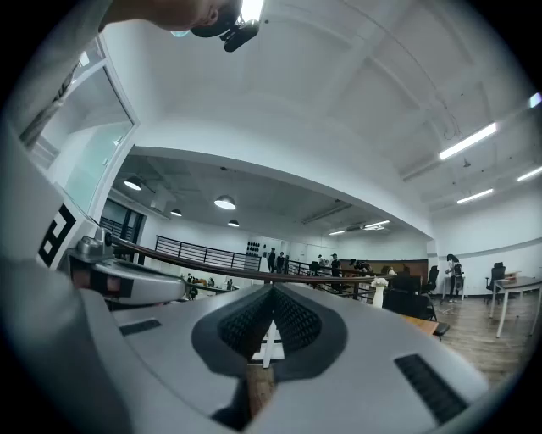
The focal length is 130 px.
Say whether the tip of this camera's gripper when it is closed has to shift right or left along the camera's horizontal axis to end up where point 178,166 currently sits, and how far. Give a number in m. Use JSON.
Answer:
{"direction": "left", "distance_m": 3.153}

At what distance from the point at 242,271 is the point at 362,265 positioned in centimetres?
397.1

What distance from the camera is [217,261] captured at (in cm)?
579.0

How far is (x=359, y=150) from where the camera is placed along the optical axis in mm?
2117

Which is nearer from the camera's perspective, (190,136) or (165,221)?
(190,136)

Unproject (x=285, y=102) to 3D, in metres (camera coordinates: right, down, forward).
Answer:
(0.216, -2.064, 1.761)

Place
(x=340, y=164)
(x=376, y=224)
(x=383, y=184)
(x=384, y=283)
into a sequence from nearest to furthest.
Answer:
(x=384, y=283) < (x=340, y=164) < (x=383, y=184) < (x=376, y=224)

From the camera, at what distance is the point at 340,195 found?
1.762 m

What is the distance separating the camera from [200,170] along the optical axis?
3733 mm

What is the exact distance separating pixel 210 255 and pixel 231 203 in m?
4.195

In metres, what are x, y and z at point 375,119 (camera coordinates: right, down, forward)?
(1.951, -1.932, 1.661)

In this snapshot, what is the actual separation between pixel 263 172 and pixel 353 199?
4.663ft

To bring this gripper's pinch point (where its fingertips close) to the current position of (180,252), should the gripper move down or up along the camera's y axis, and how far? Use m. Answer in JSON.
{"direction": "down", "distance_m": 1.479}

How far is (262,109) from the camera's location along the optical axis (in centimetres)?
163.8

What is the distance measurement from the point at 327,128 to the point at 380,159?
160.8cm

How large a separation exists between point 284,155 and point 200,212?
5554mm

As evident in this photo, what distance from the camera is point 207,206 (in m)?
5.803

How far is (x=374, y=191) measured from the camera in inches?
76.32

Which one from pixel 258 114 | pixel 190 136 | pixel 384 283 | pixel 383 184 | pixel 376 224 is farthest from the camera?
pixel 376 224

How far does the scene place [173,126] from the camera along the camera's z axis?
3.950 feet

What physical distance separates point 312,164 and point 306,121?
3.128 feet

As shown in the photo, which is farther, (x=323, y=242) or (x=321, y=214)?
(x=323, y=242)

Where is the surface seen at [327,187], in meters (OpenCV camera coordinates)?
(0.735, -0.454, 1.638)

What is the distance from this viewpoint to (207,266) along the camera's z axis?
104.9cm

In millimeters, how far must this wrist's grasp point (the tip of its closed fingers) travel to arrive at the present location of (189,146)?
1751

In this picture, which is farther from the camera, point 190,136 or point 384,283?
point 190,136

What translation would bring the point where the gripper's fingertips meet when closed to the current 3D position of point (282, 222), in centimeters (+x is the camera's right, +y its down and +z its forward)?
(47.1, 2.8, 644.5)
